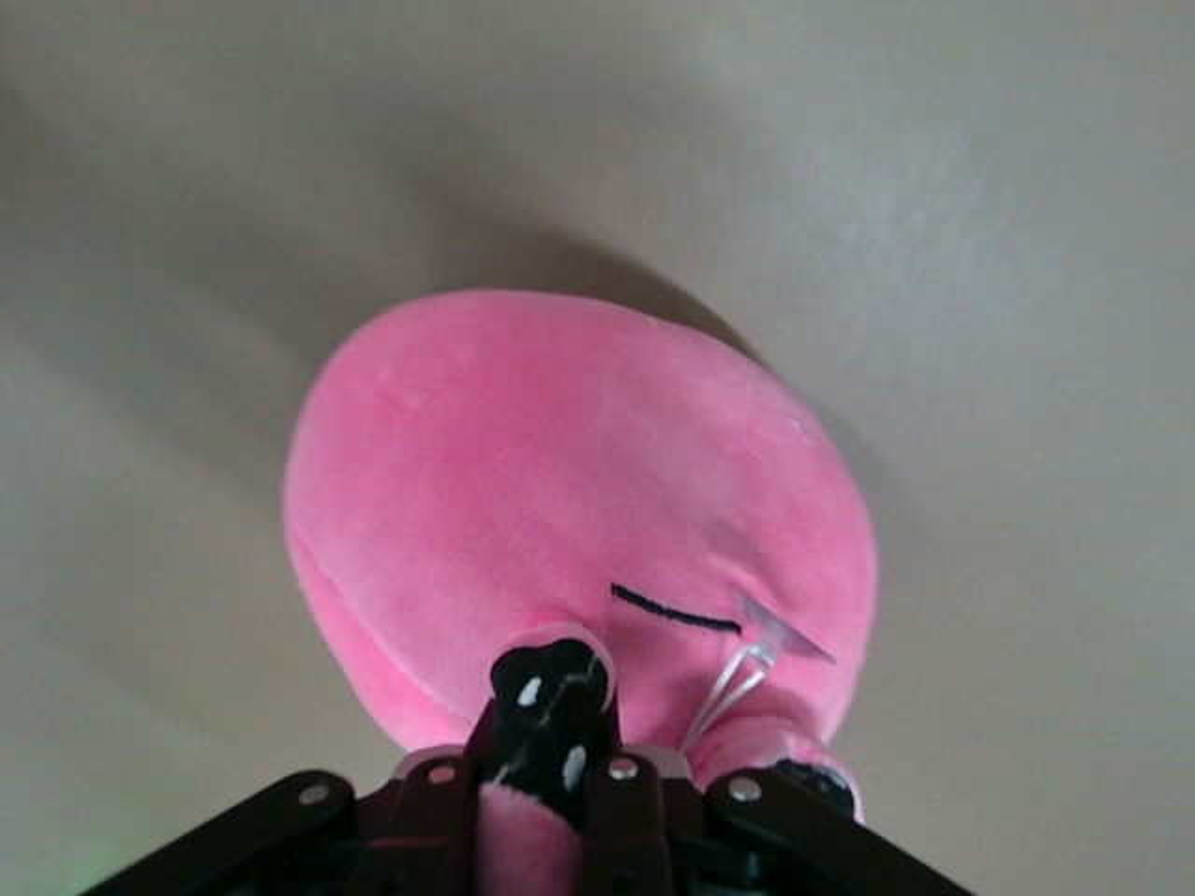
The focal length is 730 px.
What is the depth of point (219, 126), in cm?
25.5
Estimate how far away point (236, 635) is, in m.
0.35
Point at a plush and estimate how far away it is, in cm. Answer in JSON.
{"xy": [557, 503], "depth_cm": 19.1}
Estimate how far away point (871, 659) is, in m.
0.32
